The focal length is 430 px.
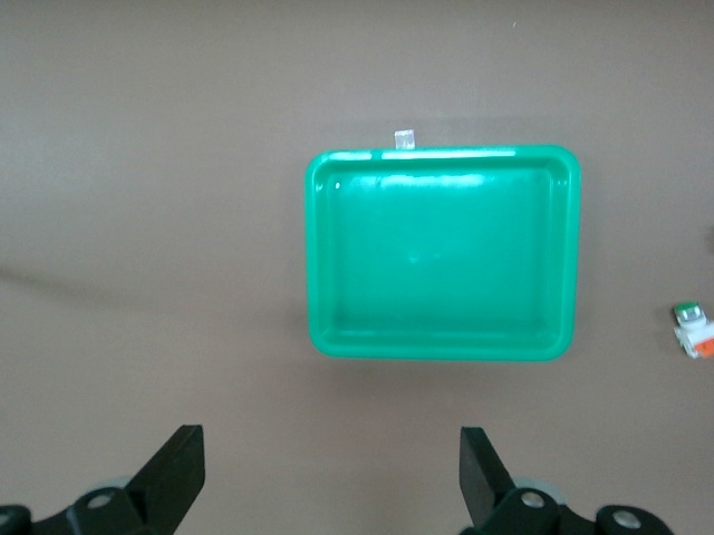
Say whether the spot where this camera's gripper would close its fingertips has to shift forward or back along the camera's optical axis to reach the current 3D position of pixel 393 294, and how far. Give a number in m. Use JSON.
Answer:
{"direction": "forward", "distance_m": 0.414}

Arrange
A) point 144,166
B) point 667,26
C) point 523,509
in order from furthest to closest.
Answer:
point 144,166
point 667,26
point 523,509

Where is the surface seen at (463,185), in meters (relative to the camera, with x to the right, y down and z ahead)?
(0.131, -0.111, 0.551)

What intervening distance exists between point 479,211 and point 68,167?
0.57 m

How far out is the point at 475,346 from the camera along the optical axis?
0.55m

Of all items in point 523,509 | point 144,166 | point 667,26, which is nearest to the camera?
point 523,509

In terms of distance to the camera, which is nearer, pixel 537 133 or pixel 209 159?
pixel 537 133

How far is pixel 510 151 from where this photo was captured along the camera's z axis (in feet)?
1.69

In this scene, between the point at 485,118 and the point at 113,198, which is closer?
the point at 485,118

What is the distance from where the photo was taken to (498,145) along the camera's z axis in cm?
54.0

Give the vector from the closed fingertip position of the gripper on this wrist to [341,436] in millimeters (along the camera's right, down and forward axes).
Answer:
(-16, 170, 447)

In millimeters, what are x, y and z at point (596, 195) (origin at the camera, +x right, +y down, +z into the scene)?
(293, -96, 534)

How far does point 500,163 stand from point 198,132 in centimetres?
40.0

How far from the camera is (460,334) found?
1.872 feet

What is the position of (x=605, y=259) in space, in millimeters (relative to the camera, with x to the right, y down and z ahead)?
(309, -17, 542)

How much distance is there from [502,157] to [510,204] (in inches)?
2.43

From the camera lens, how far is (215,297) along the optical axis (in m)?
0.61

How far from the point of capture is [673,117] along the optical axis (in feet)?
1.69

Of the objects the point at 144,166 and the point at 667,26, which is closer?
the point at 667,26

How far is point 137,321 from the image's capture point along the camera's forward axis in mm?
626

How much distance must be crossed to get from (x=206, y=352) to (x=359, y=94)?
414mm

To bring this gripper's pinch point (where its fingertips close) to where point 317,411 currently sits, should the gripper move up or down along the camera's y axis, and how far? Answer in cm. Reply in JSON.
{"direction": "down", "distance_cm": 13.5}

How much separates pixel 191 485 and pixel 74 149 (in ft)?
2.07

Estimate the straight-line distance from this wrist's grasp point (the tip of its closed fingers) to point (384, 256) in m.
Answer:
0.42

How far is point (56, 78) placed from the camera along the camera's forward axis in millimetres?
596

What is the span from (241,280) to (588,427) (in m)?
0.51

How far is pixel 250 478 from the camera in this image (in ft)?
2.09
